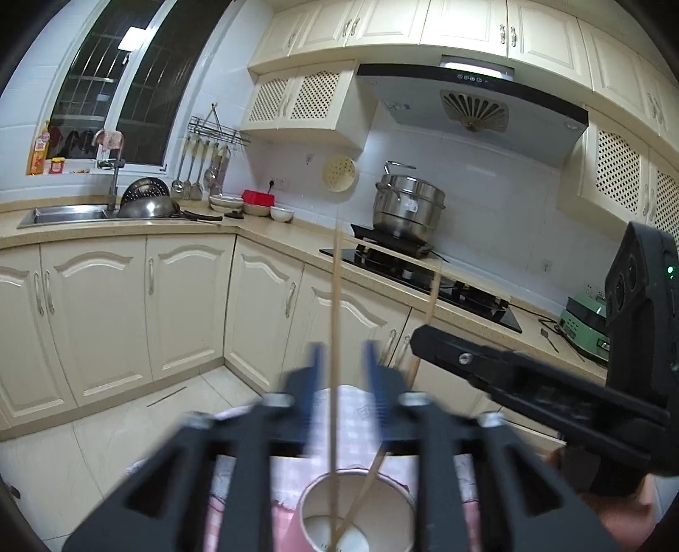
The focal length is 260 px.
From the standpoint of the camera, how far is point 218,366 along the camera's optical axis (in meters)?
1.275

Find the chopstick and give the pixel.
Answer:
(335, 323)

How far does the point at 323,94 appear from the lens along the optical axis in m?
1.074

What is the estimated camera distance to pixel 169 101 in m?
0.966

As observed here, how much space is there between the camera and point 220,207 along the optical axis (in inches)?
54.05

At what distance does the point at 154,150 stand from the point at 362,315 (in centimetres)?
144.1

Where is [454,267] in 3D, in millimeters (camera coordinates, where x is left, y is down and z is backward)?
(-484, -72, -1057)

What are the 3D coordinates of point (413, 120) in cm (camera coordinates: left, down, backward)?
(-36.8, -84.9, -113.1)

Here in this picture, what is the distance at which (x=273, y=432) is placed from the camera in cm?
6.4

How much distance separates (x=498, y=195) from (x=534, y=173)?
0.240 meters

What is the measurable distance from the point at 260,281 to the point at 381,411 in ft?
3.419

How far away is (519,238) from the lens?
3.367 ft

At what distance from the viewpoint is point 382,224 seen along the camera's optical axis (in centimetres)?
100.1

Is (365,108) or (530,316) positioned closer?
(530,316)

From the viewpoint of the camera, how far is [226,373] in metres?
1.276

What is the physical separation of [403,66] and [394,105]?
32.9 cm

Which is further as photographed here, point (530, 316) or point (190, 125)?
point (190, 125)

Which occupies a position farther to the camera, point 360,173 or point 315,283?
point 360,173
